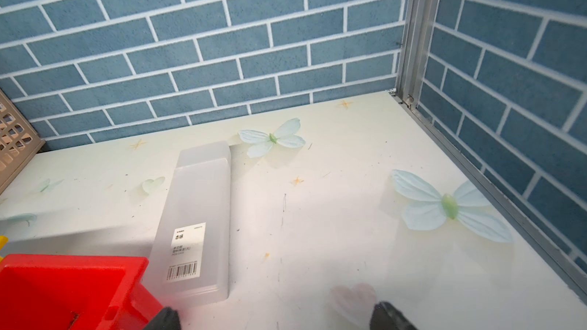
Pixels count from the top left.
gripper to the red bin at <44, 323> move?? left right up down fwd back 18.0 cm to the left, 9.9 cm down and 6.2 cm forward.
